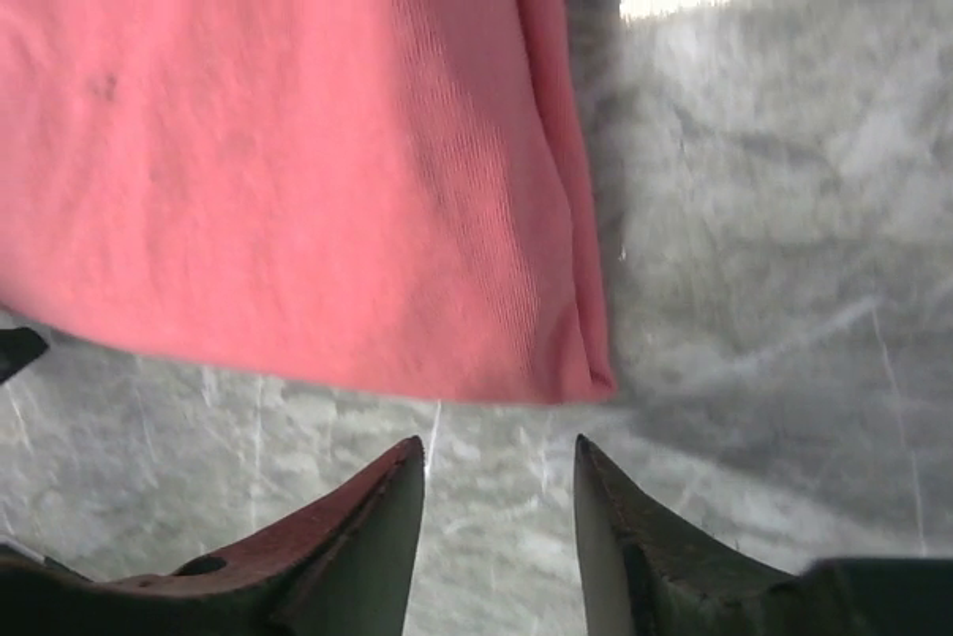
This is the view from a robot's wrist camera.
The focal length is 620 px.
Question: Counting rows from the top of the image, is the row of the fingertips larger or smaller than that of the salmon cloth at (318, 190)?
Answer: The row number is larger for the fingertips.

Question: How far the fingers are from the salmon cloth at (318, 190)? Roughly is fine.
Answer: I estimate 0.08 metres.

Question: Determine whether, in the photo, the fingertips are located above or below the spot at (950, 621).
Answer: The fingertips appear above the spot at (950, 621) in the photo.

